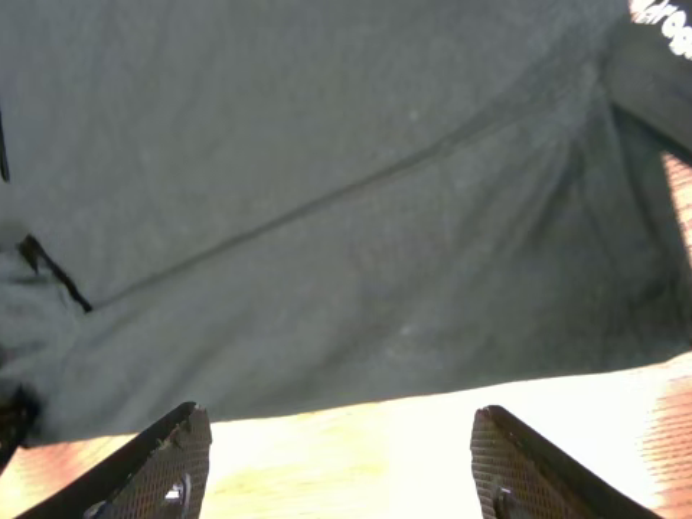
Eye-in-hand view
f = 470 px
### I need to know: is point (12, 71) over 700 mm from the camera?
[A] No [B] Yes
A

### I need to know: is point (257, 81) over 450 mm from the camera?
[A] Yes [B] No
B

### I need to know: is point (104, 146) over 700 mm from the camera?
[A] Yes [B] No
B

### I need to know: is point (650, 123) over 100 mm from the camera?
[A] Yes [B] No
A

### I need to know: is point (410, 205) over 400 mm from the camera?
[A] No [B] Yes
A

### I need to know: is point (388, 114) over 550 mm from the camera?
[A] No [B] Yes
A

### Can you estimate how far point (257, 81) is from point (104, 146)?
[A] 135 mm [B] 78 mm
A

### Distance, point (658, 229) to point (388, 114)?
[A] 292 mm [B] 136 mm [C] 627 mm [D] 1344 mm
B

